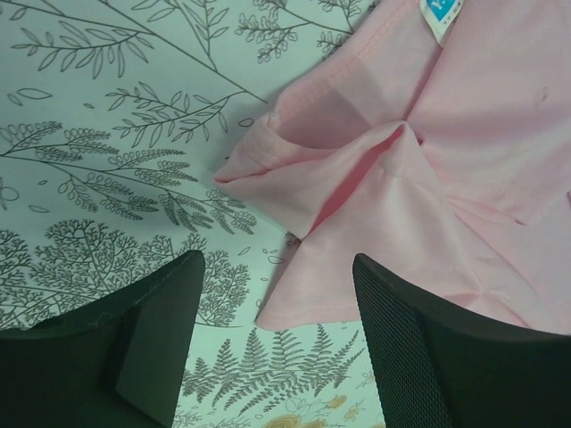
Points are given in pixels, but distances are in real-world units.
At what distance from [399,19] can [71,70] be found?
0.13 metres

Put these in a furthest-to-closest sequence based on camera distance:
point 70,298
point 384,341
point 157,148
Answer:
1. point 70,298
2. point 157,148
3. point 384,341

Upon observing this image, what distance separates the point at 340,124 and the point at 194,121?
67 mm

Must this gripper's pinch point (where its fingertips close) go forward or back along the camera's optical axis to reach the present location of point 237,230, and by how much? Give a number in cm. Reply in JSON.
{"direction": "forward", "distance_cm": 2.5}

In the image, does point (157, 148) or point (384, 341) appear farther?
point (157, 148)

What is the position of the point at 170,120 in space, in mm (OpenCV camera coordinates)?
(-42, -38, 136)

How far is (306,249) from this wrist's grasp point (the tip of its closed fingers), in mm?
42

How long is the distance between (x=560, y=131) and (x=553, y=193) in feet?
0.19

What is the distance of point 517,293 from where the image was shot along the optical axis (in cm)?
31.8

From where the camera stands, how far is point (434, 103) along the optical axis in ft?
0.58

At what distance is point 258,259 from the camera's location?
19.0cm

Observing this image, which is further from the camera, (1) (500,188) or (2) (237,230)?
(1) (500,188)

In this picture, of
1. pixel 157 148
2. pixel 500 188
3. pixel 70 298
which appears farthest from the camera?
pixel 500 188

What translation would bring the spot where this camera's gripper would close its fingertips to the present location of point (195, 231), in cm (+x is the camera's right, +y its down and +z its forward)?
(-3.8, -1.1, 1.7)

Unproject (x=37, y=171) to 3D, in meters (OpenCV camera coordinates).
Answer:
(-0.089, -0.017, 0.128)

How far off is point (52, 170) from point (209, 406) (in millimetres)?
192

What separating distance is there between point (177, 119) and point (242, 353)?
156 millimetres

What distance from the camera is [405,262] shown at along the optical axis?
213mm

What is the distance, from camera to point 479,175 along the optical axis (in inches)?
8.65

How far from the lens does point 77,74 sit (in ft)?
0.38

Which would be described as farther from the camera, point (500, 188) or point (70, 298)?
point (500, 188)

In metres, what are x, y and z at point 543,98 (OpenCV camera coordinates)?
(0.158, -0.071, 0.205)

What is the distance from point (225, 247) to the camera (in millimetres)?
177

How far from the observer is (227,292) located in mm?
194

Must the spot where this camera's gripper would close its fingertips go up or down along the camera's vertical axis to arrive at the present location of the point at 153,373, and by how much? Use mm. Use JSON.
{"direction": "down", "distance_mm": 24}

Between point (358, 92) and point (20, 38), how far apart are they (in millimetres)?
127

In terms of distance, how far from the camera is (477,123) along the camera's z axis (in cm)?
19.6
